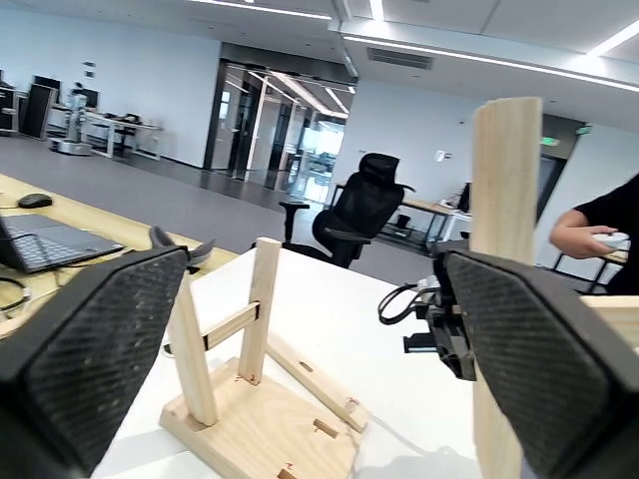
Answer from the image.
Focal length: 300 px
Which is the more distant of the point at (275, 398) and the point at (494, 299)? the point at (275, 398)
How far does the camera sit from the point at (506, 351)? approximately 6.7 centimeters
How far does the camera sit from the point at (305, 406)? approximately 44.0 centimeters
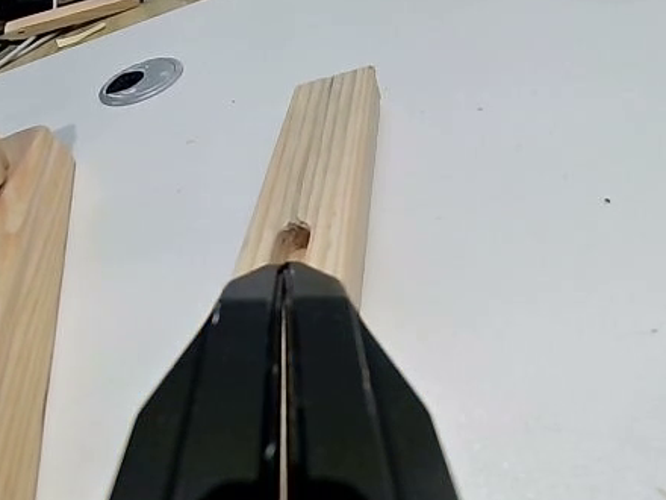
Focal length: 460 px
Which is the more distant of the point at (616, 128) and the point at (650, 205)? the point at (616, 128)
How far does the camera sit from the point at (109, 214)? approximately 19.8 centimeters
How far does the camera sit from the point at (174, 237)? approximately 18.0 centimeters
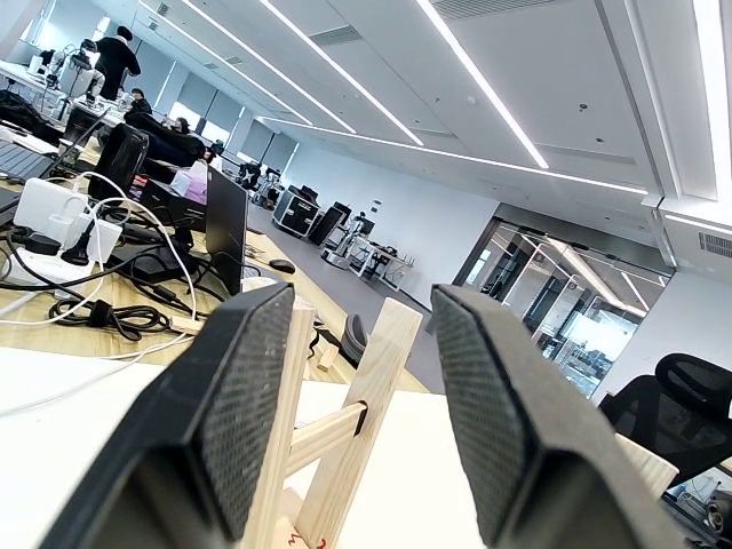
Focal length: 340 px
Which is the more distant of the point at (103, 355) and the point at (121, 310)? the point at (121, 310)
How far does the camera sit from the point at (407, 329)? approximately 26.8 centimeters
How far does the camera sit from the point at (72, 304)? approximately 46.3 centimeters
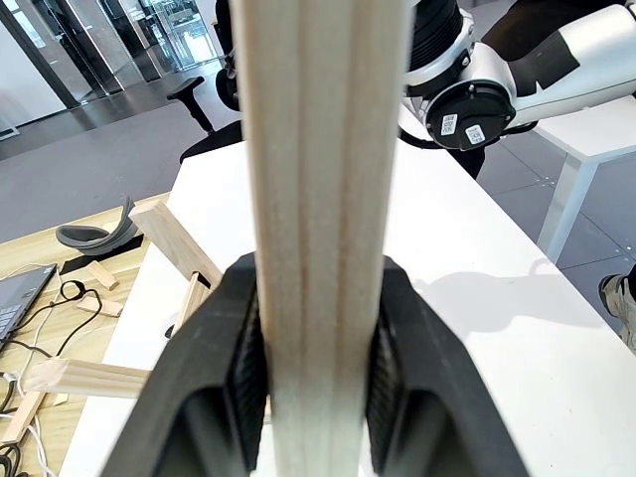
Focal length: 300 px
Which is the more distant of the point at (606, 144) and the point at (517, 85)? the point at (606, 144)
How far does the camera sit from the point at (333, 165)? approximately 5.0 centimeters
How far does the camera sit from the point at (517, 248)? approximately 44.6 centimeters
